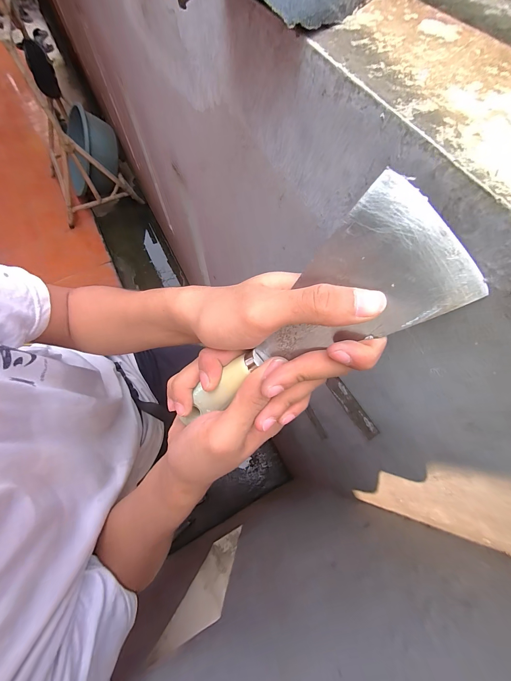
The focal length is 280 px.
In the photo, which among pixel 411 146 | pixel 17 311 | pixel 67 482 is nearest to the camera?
pixel 411 146

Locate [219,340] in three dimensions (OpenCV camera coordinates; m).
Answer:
(-0.021, 0.000, 0.170)

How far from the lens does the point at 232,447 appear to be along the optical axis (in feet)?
0.56

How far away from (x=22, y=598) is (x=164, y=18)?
583mm

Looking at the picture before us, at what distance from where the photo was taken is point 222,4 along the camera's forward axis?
0.22m

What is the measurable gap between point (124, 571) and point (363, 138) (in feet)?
1.38

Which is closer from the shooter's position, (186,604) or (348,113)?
(348,113)

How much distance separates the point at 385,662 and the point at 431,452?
0.426 ft

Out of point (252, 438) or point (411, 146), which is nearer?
point (411, 146)

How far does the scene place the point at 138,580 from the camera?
30.3 cm

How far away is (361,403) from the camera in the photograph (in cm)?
29.5

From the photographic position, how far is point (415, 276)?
136mm

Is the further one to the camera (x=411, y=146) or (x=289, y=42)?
(x=289, y=42)

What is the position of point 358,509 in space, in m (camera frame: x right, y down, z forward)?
(0.155, 0.254, 0.424)

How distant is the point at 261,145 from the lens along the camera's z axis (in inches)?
10.08

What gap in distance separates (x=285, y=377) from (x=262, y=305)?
4.4 cm

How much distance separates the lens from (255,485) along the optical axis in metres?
1.38

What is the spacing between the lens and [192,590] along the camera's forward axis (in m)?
0.54

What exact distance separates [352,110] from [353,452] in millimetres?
377

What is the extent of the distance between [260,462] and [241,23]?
1524mm

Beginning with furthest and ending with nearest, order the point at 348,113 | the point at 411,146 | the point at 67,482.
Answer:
the point at 67,482, the point at 348,113, the point at 411,146

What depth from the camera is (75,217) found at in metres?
2.17

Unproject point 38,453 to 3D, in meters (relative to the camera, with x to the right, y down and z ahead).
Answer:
(-0.198, 0.103, 0.258)
